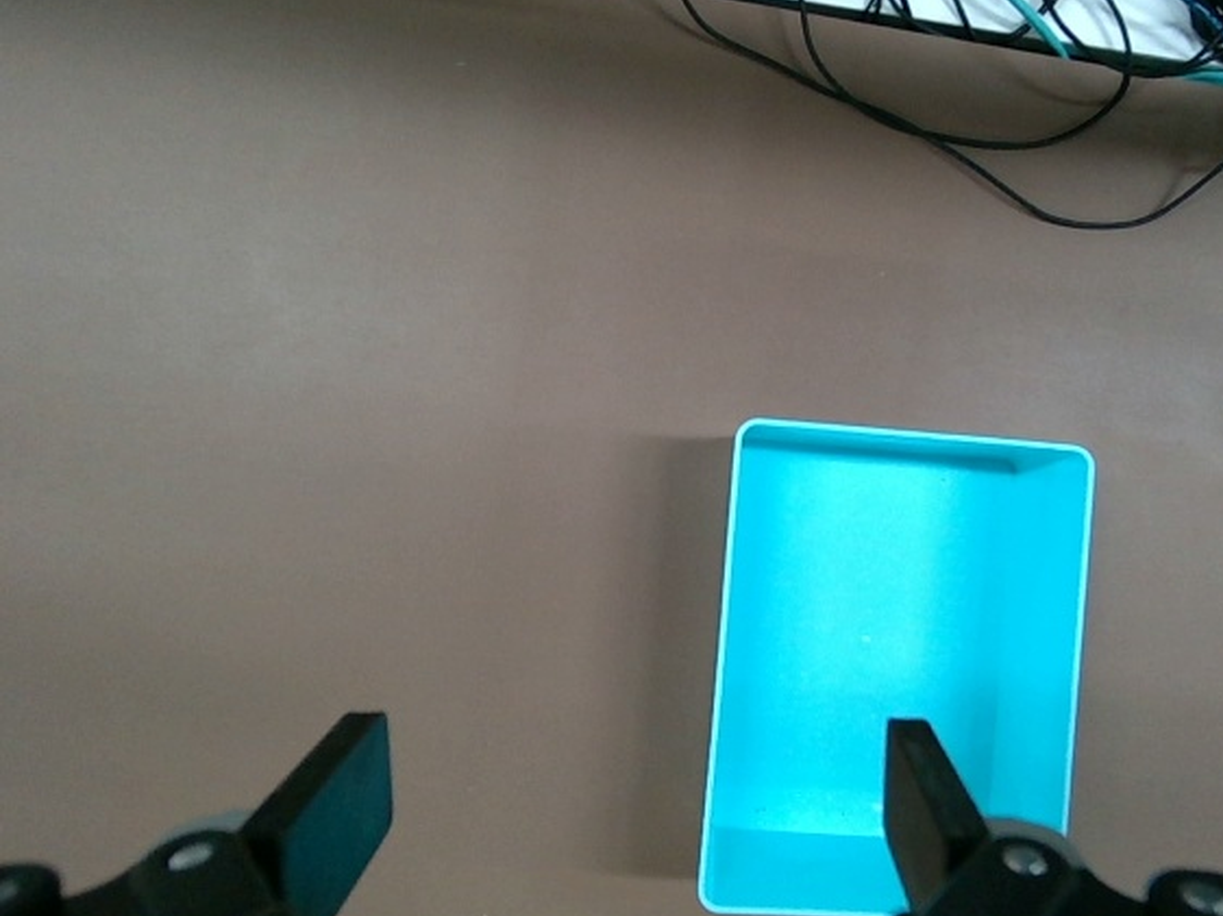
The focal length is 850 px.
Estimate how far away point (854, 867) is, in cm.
59.9
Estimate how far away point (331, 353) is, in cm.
63.4
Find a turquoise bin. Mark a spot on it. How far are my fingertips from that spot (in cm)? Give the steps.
Where the fingertips would meet: at (646, 736), depth: about 16.4 cm
Turquoise bin: at (906, 568), depth: about 65.2 cm
Forward = object depth - fingertip depth = 65.2 - 16.4 = 48.8 cm
Right of the fingertips: about 16.9 cm
Down from the fingertips: about 4.8 cm
Total distance = sqrt(forward^2 + right^2 + down^2) = sqrt(48.8^2 + 16.9^2 + 4.8^2) = 51.9 cm
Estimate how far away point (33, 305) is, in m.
0.62
